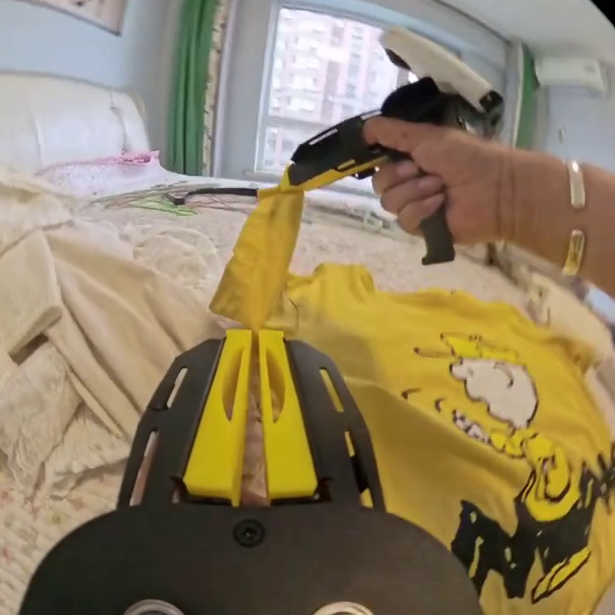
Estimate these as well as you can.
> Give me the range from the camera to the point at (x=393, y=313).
Somewhere near 37.3 cm.
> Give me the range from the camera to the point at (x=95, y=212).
Somewhere near 61.9 cm.
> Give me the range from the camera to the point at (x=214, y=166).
Somewhere near 191.3 cm.
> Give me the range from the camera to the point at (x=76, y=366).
Somewhere near 12.0 cm.
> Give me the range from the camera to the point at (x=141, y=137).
Somewhere near 120.2 cm.
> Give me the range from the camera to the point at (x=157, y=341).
Somewhere near 17.5 cm.
